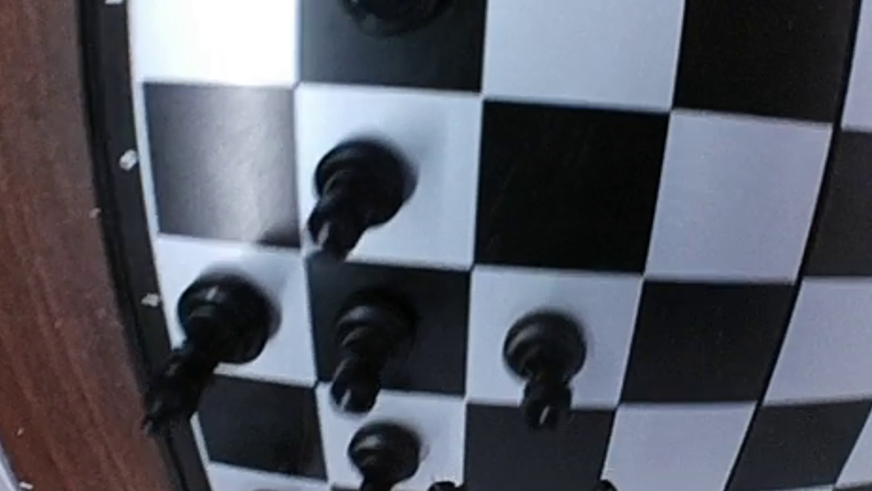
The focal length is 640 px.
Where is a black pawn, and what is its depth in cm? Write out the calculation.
Position in the image: (546, 344)
Edges: (532, 313), (567, 413)
Size in the image = √((567 − 532)² + (413 − 313)²) = 106 px
Physical size ≈ 2.0 cm
Distance = focal length × physical size / size in the image = 640 × 2.0 / 106 = 12.1 cm
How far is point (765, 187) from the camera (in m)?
0.11
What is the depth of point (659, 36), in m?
0.10
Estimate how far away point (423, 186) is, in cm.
10.9
